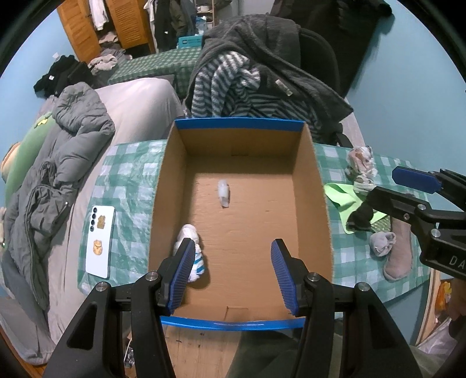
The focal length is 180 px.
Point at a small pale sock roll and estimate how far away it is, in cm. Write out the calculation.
Position in the image: (224, 191)
Endpoints: (223, 179), (224, 207)
Size in pixels = √((224 - 223)² + (207 - 179)²) = 28 px
Actual size ≈ 5.3 cm
Distance from the camera = focal length × actual size / size in pixels = 180 × 5.3 / 28 = 34.1 cm
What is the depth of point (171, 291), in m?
0.071
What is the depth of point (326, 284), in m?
0.069
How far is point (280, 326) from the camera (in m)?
0.163
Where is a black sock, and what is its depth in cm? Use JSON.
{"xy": [361, 217], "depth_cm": 27.9}
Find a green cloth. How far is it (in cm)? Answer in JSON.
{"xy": [340, 194], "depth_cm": 33.2}
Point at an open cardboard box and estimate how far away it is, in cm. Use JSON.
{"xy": [317, 186], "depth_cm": 23.6}
